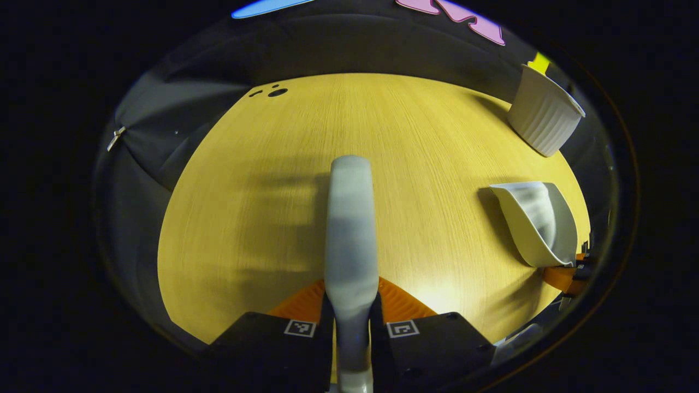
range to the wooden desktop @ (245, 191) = 0.19 m.
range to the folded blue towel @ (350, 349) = No folded blue towel in this image.
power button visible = No.
